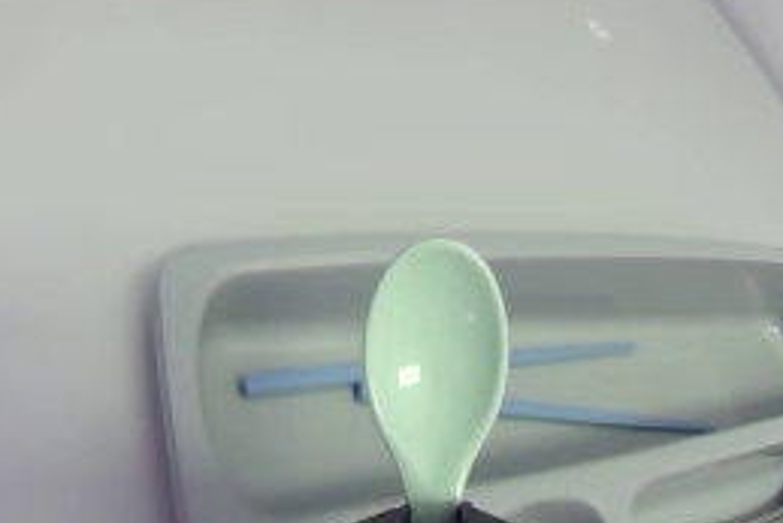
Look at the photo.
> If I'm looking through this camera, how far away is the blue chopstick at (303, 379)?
8.8 in
